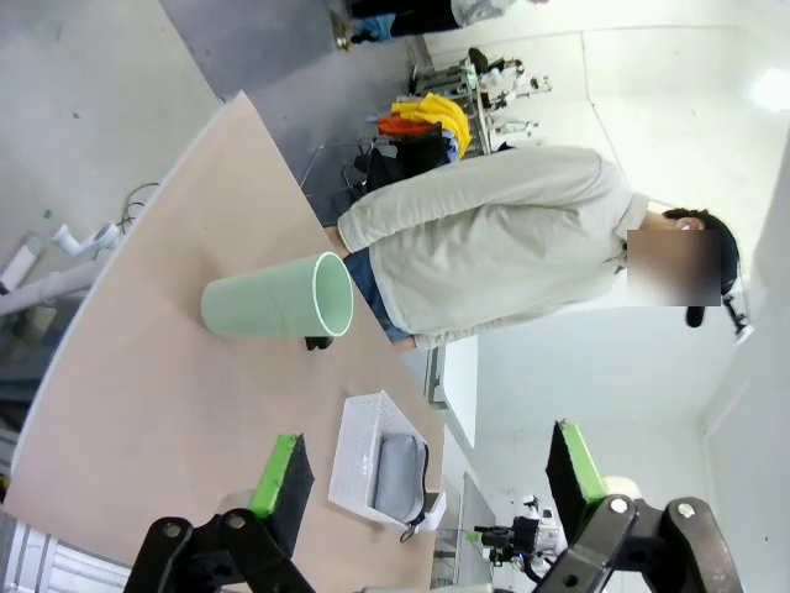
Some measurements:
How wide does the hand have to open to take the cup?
approximately 75 millimetres
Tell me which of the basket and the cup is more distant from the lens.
the basket
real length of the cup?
approximately 173 millimetres
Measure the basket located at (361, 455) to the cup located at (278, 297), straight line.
approximately 394 millimetres
